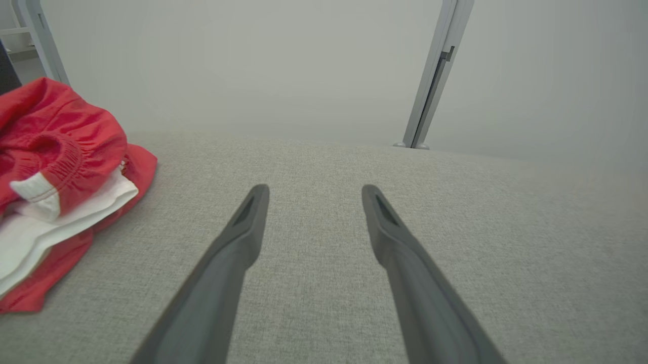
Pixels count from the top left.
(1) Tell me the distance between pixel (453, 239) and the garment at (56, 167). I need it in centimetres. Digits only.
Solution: 33.0
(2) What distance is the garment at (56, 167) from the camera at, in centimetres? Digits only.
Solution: 16.6
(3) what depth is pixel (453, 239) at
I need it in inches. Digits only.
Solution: 9.4
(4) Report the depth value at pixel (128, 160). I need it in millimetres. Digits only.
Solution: 261
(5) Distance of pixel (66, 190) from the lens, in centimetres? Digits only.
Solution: 17.2
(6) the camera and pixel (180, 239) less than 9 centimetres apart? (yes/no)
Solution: no
